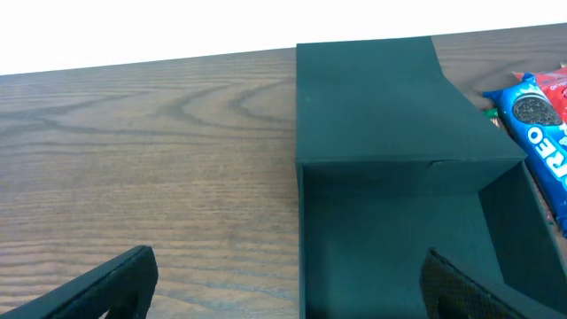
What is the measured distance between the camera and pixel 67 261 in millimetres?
315

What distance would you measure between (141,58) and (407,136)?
0.407 m

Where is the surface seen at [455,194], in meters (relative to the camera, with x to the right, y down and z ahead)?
(0.188, 0.038, 0.316)

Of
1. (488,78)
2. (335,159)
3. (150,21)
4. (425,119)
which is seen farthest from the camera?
(150,21)

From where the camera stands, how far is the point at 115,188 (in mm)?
351

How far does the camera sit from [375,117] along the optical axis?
1.048 feet

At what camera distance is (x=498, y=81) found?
14.93 inches

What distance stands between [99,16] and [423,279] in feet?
1.636

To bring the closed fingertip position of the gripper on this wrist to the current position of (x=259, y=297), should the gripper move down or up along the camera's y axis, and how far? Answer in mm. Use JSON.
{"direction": "down", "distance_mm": 102}

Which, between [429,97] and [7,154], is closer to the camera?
[429,97]

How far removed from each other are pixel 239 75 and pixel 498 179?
0.340 m

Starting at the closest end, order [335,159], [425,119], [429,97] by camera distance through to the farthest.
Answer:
[335,159] → [425,119] → [429,97]

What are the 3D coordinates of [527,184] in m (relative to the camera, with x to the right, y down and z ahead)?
(0.211, 0.021, 0.248)

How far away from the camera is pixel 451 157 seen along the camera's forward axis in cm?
26.0

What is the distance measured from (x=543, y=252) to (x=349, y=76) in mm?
281

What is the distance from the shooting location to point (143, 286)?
8.8 cm

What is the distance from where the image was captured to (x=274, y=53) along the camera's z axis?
433 millimetres

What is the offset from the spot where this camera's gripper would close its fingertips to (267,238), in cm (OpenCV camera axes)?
(-1.8, 5.1, 21.5)

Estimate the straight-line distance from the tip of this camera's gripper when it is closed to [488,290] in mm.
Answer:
56

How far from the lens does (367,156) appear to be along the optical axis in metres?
0.265

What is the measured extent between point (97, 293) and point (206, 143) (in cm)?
31.1

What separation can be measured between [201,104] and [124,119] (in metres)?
0.110

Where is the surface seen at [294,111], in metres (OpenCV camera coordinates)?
(0.012, -0.065, 0.383)

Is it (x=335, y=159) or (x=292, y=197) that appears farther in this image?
(x=292, y=197)

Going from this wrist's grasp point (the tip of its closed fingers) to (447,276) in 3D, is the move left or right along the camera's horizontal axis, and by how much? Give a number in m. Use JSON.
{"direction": "right", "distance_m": 0.046}

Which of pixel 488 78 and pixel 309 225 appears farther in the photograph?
pixel 488 78

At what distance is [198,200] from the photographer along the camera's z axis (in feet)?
1.100
